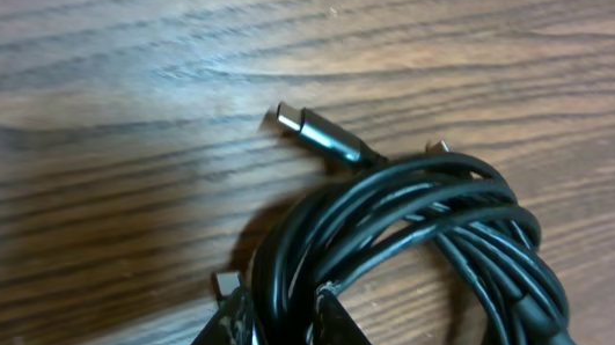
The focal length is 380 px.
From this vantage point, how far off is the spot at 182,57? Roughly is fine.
11 cm

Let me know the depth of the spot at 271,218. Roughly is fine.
12 cm

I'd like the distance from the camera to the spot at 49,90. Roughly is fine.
9 cm

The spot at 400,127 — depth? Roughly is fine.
14 cm

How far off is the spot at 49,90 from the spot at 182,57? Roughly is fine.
4 cm

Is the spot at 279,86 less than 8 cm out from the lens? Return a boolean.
false

